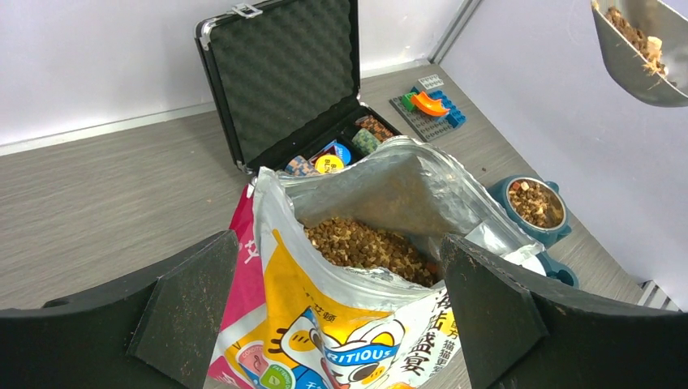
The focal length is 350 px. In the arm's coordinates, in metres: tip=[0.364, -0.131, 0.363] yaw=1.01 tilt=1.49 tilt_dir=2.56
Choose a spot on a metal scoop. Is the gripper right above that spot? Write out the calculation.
Metal scoop: pixel (660, 91)
Spot straight below the gripper: (280, 329)
Offset right in the picture ≈ 0.275 m
Offset up in the picture ≈ 0.169 m
Picture right, in the arm's axes = (cos(yaw), sin(yaw)) = (cos(1.01), sin(1.01)) = (0.532, 0.847)
Picture up, in the arm's axes = (-sin(yaw), cos(yaw)) = (-0.847, 0.532)
Move = offset right × picture right + offset up × picture up = 0.275 × (0.532, 0.847) + 0.169 × (-0.847, 0.532) = (0.003, 0.323) m
New position = tip + move = (0.364, -0.131) + (0.003, 0.323) = (0.367, 0.192) m
Distance to move = √(0.003² + 0.323²) = 0.323 m
Lined up (within 0.02 m)? 0.323 ≥ 0.02, so no
